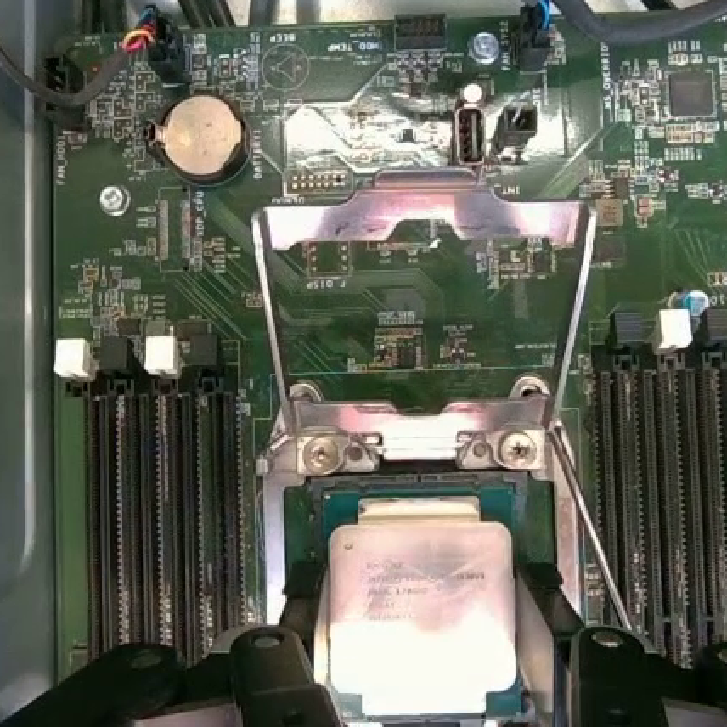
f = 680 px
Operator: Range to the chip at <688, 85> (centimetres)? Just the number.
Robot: 16.8
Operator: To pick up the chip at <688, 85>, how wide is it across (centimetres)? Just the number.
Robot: 1.1
